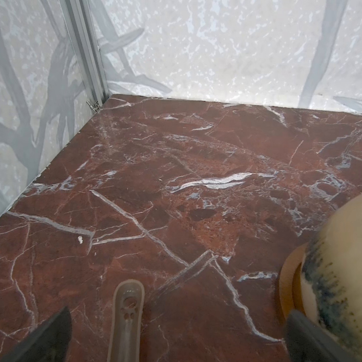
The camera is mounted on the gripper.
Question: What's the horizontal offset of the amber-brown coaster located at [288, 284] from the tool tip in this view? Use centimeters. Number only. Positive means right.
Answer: 8.6

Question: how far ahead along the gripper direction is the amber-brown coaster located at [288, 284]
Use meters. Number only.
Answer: 0.061

